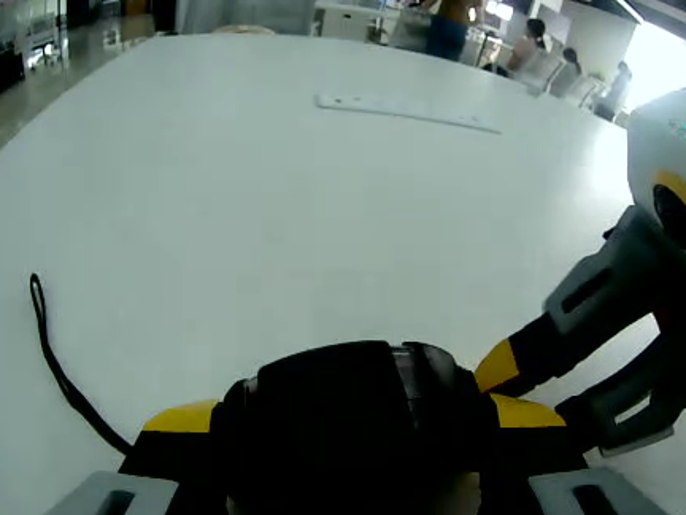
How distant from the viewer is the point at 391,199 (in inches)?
11.17

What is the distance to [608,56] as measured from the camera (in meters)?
3.402

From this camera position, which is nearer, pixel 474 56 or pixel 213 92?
pixel 213 92

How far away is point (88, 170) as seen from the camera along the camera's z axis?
248 mm

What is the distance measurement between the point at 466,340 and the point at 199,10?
3.936 feet

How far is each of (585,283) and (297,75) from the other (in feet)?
1.755

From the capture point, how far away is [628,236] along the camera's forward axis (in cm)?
10.4

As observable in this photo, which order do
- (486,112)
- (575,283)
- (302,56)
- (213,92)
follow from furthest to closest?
1. (302,56)
2. (486,112)
3. (213,92)
4. (575,283)

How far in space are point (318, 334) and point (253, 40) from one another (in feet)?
2.710

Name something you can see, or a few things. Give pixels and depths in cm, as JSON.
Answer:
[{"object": "black tape measure", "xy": [335, 447], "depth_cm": 6.9}]

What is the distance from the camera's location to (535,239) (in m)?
0.283

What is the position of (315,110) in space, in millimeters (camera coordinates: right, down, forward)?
(-38, -187, 402)

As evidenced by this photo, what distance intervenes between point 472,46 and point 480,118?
315.8 cm

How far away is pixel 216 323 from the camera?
17.5 centimetres

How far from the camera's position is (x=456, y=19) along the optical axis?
86.06 inches

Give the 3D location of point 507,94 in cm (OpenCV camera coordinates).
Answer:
(43.9, -43.9, 75.4)

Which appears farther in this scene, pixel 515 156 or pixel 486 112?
pixel 486 112

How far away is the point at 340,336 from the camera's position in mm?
184
